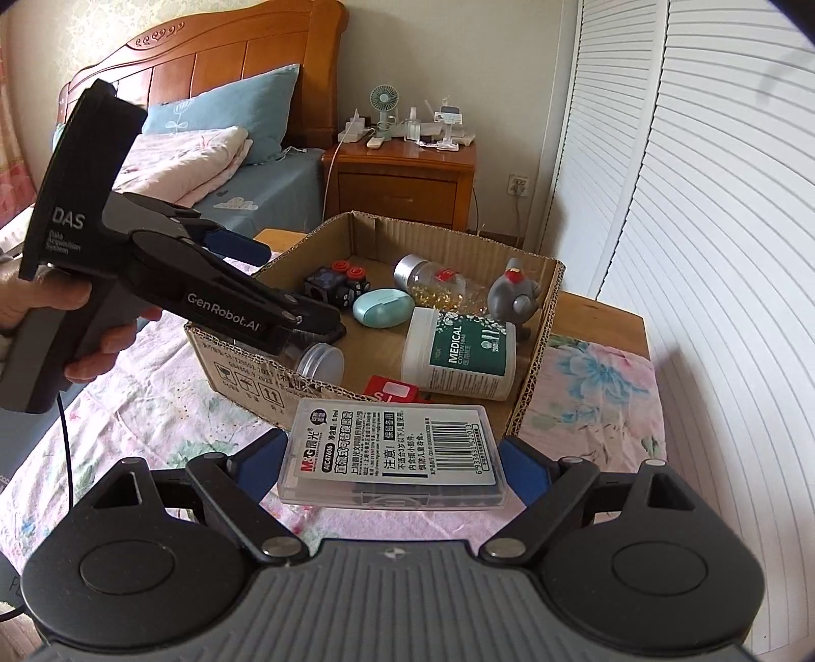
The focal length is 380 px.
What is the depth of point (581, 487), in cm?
7.4
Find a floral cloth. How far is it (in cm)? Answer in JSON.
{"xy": [591, 387], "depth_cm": 32.6}
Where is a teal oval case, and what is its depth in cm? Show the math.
Location: (383, 306)
Edge pixels: (352, 311), (414, 305)
Size in the image = √((414 − 352)² + (311 − 305)²) = 62 px
Real size ≈ 5.9 cm
Distance = focal length × real size / size in the image = 380 × 5.9 / 62 = 36.2 cm
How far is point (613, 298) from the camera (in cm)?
68.3
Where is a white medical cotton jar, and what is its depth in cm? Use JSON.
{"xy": [461, 354], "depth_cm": 27.1}
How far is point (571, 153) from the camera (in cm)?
109.2
